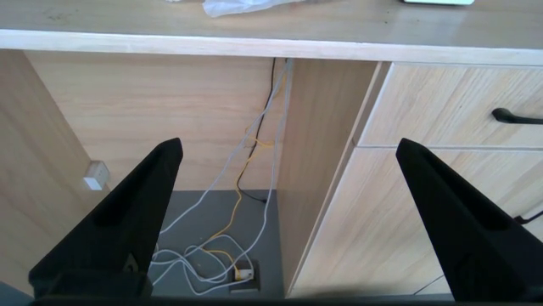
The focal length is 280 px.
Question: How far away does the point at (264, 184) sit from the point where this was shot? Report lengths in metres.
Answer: Approximately 1.220 metres.

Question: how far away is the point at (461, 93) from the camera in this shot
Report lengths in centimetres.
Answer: Maybe 34.5 centimetres.

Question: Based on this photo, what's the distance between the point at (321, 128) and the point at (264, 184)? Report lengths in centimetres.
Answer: The distance is about 72.5 centimetres.

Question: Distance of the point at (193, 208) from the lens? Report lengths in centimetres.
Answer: Roughly 118.1 centimetres.

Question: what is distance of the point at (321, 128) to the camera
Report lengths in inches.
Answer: About 20.6 inches.

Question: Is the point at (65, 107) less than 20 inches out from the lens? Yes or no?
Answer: No.

